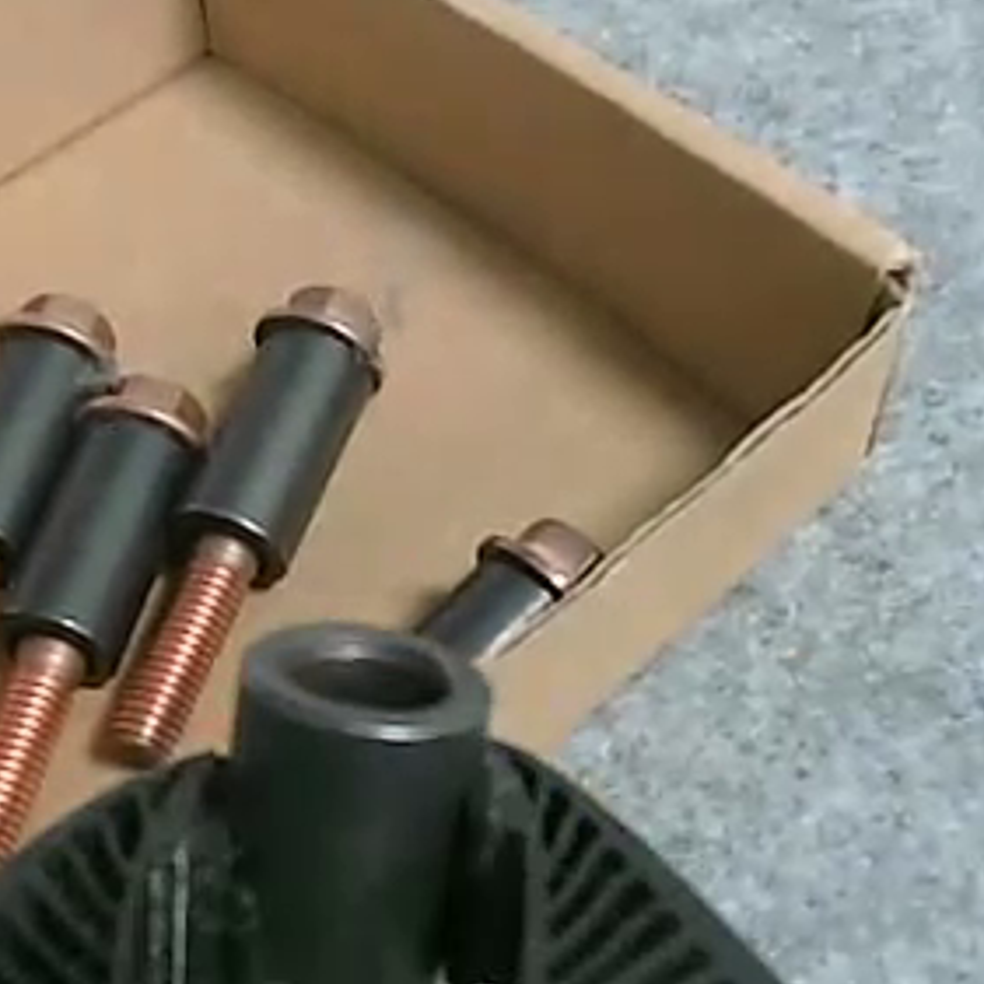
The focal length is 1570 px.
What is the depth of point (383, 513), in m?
0.222
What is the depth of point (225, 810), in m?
0.120
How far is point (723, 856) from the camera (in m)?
0.188
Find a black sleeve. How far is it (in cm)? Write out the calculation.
Location: (341, 877)
Edge pixels: (190, 852), (455, 918)
Size in the image = √((455 − 190)² + (918 − 852)²) = 273 px
True size ≈ 2.2 cm
Distance = focal length × true size / size in the image = 1570 × 2.2 / 273 = 12.7 cm
